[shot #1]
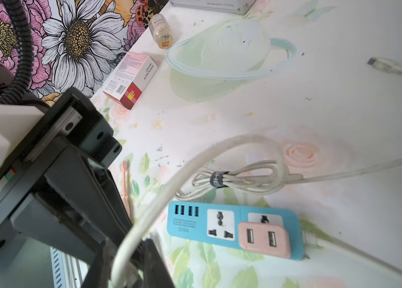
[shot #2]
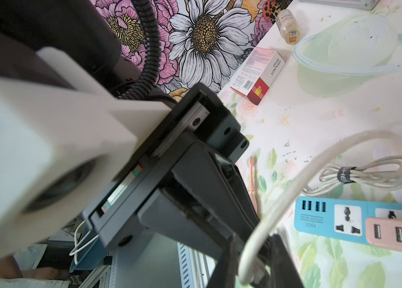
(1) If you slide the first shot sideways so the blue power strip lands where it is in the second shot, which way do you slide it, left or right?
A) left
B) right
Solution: B
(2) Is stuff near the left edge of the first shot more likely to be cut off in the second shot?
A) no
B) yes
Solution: A
